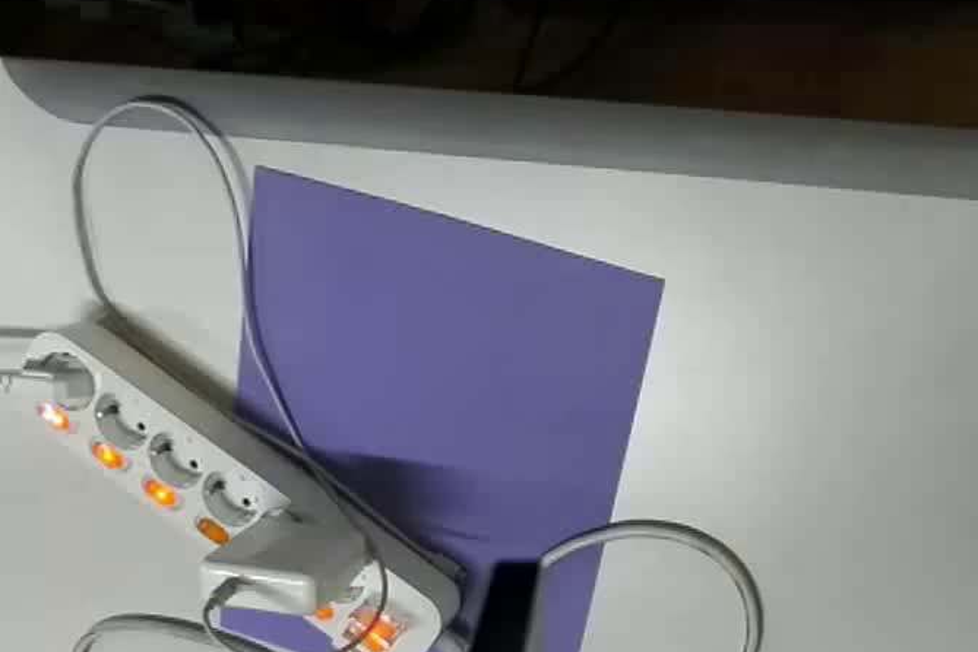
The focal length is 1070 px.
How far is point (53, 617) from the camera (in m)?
0.806
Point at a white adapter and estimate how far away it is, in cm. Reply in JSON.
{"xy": [288, 537], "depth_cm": 64.9}
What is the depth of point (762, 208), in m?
0.590
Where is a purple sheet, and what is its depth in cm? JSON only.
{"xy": [458, 336], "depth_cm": 65.4}
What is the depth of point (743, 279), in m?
0.606
